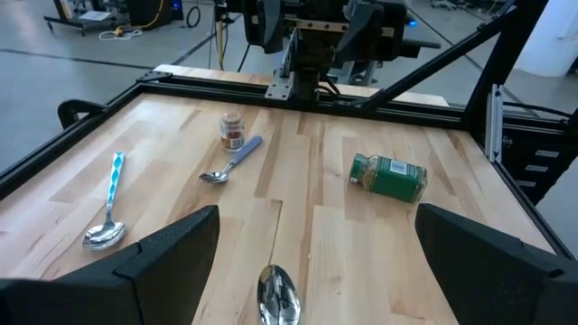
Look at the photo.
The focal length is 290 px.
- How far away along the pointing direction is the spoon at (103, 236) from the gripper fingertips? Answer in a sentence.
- Along the tool axis, the spoon at (103, 236) sits beyond the tool tip by 183 mm.
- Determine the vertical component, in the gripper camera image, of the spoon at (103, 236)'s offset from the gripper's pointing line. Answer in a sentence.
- The TCP, moving up or down in the tool frame to center on the spoon at (103, 236), needs to go 132 mm down.
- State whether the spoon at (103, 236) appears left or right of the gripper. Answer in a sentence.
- Relative to the gripper, the spoon at (103, 236) is on the left.
